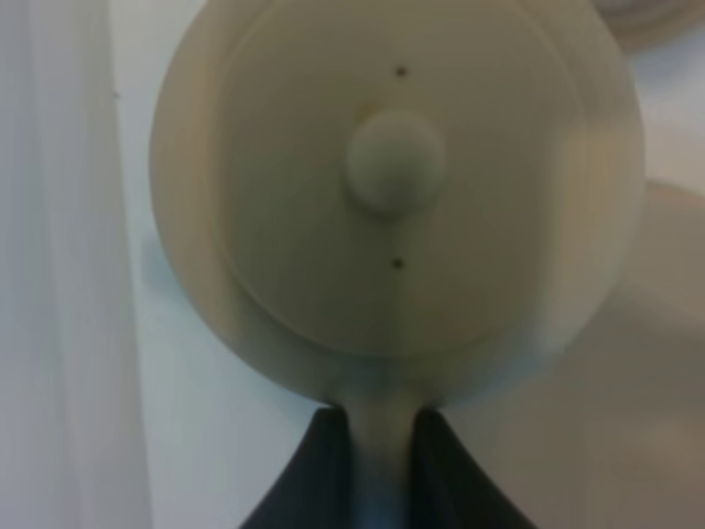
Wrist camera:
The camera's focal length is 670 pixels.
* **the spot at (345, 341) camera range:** 0.110 m
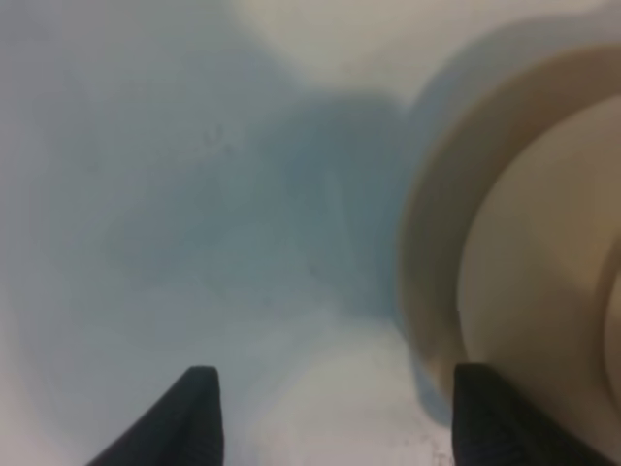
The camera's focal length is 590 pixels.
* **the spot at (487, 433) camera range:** 0.097 m
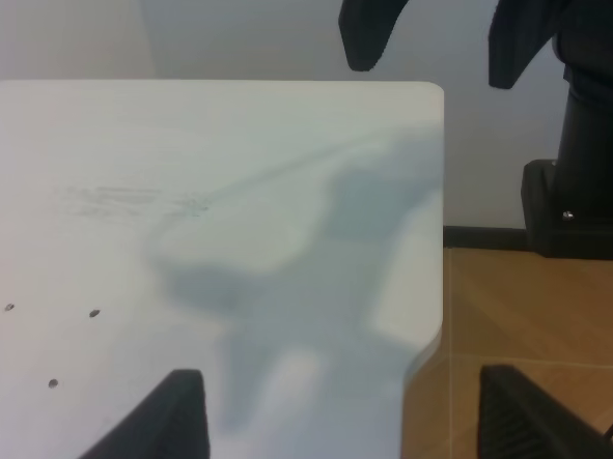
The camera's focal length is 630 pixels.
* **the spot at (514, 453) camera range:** 0.101 m
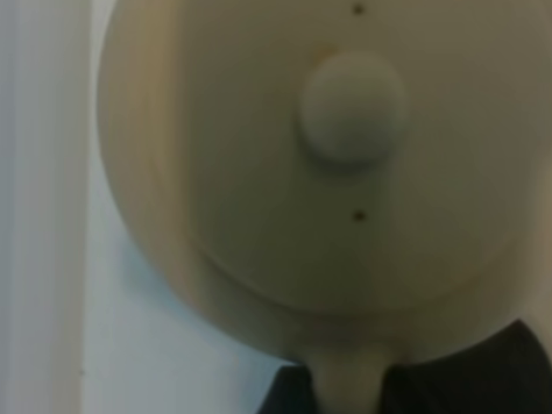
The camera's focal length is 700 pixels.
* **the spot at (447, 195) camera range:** 0.106 m
